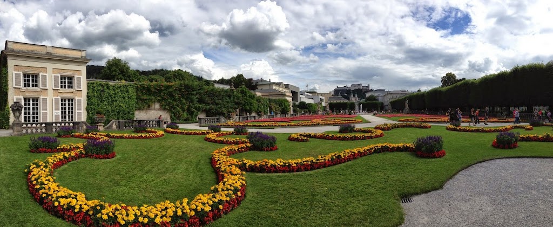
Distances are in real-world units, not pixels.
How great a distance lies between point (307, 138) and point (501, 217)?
415 inches

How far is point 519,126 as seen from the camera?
21.6 metres

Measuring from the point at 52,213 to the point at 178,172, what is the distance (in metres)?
3.64

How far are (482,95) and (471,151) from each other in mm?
40582

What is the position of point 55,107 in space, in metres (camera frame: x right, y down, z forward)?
(-22.38, -0.60, 30.73)

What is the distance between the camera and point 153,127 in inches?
998

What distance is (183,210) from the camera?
19.3 ft

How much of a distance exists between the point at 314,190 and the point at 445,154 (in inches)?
250

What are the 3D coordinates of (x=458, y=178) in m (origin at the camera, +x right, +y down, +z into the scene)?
(5.18, 1.85, 8.65)

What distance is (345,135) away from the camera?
17500 mm

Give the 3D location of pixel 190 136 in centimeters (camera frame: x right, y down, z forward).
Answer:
(-533, 141, 1892)

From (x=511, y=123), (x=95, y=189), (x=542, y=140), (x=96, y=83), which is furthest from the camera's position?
(x=96, y=83)

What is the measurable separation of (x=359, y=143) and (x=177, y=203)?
34.4 feet

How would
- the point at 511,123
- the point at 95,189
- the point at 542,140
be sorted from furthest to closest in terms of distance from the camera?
the point at 511,123 > the point at 542,140 > the point at 95,189

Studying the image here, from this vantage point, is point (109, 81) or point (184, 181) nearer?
point (184, 181)

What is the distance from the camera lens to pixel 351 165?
10047mm

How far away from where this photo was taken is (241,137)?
58.2ft

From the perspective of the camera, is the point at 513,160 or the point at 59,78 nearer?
the point at 513,160

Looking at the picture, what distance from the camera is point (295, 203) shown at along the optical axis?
22.8 ft

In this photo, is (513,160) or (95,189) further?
(513,160)

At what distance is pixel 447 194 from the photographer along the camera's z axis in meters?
7.43

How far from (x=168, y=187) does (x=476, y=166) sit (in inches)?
373

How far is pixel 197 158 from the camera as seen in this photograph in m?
11.5
